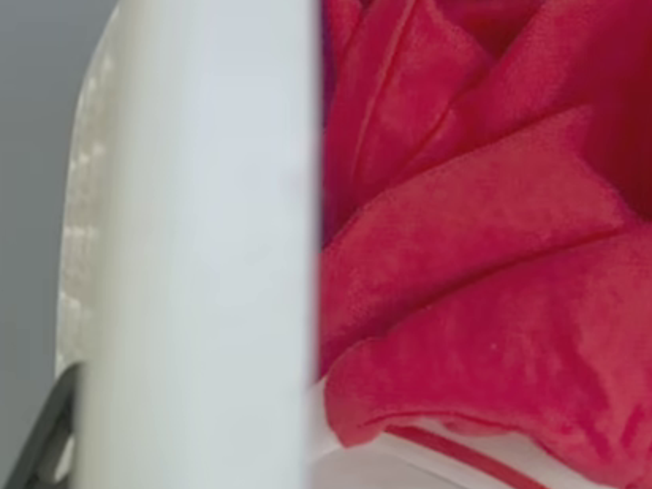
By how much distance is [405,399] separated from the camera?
0.151 m

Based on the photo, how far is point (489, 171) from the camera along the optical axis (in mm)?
162

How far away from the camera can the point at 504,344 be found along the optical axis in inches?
5.83

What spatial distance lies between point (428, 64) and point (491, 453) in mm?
80

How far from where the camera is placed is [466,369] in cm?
14.9

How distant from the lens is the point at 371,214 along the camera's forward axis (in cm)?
15.9

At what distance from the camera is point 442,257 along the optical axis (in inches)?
6.30

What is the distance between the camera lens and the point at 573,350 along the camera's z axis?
0.475ft

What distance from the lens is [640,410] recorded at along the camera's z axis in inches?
5.72

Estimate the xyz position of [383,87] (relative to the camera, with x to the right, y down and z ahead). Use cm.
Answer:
(1.1, -3.2, 17.1)

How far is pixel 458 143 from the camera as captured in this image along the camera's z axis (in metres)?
0.174

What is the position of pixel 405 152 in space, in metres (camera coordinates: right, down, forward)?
(0.015, -0.019, 0.173)

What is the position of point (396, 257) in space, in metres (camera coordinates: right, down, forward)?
(0.013, 0.003, 0.159)
